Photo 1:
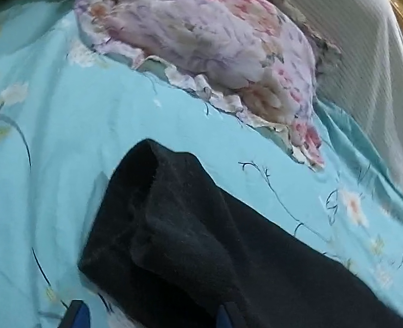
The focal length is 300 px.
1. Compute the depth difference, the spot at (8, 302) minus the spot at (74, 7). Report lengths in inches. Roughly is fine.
approx. -8 inches
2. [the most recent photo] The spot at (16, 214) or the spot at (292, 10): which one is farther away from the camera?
the spot at (292, 10)
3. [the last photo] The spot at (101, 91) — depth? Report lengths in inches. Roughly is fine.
approx. 11 inches
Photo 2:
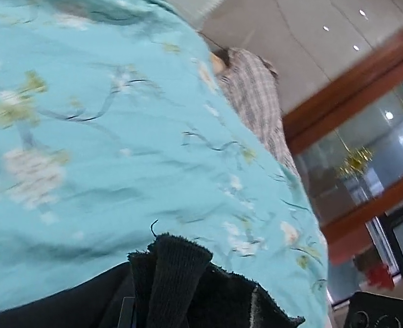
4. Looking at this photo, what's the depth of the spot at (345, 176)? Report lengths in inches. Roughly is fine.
approx. 95 inches
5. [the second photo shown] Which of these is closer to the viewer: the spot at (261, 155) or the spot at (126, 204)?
the spot at (126, 204)
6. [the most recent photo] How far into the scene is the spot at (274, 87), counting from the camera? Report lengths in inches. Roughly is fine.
approx. 64 inches
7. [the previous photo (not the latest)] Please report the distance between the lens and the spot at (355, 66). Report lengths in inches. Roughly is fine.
approx. 23 inches
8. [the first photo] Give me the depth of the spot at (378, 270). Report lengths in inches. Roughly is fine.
approx. 18 inches
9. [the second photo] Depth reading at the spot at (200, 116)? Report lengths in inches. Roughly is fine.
approx. 19 inches
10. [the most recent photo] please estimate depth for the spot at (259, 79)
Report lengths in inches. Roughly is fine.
approx. 59 inches
